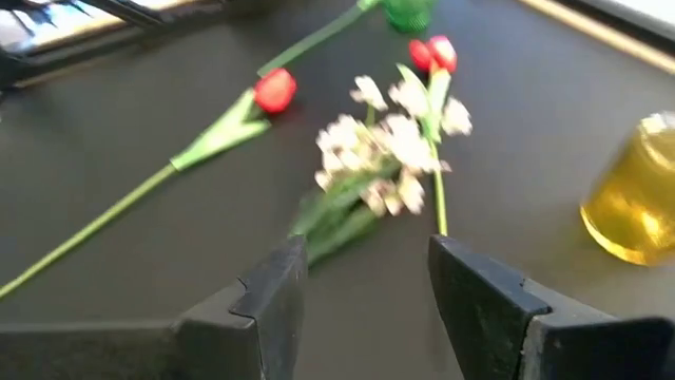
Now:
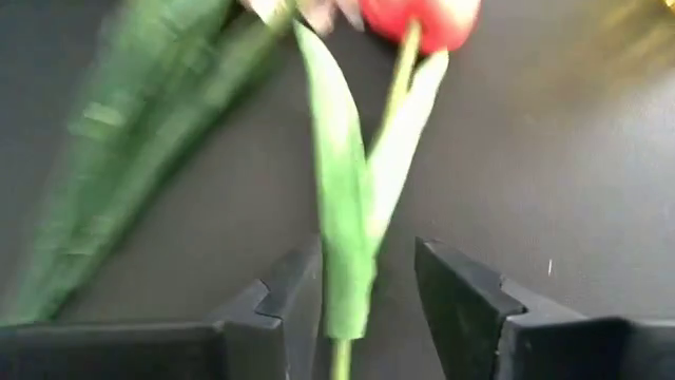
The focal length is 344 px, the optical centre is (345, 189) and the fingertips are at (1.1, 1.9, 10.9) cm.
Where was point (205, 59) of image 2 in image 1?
[339, 221]
